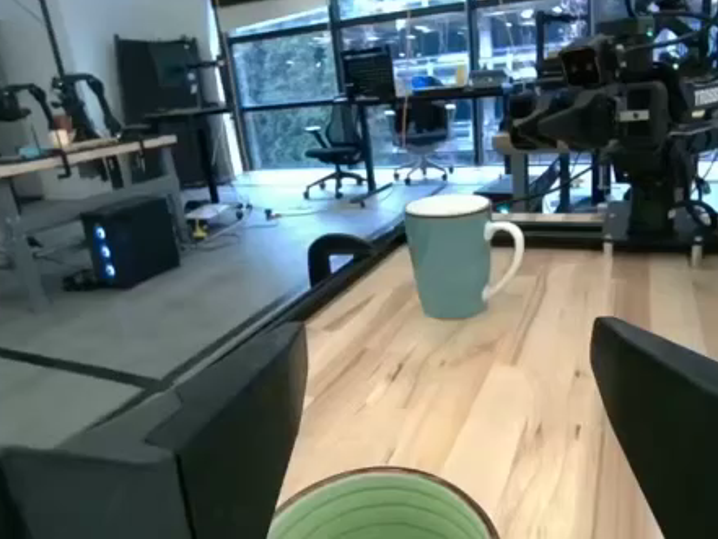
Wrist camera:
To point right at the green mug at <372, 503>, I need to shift 0.8 inches left and 4.2 inches down.
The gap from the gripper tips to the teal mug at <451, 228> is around 16.4 inches.
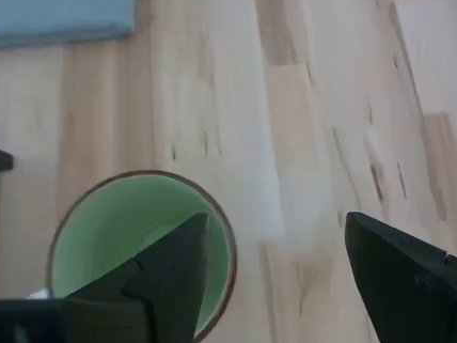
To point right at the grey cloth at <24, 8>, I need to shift 7.8 inches left and 3.1 inches up.
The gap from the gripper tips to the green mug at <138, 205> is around 4.3 inches.
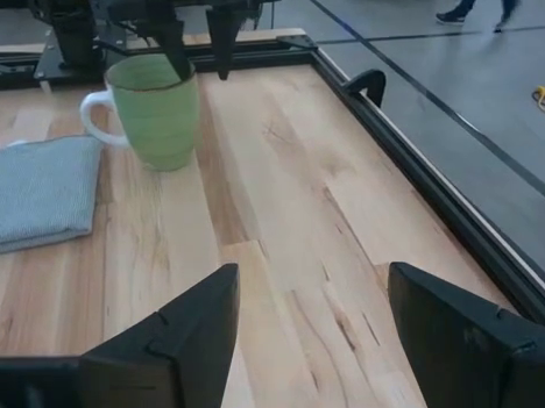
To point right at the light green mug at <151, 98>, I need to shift 5.1 inches left and 1.2 inches up.
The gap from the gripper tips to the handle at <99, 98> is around 13.7 inches.
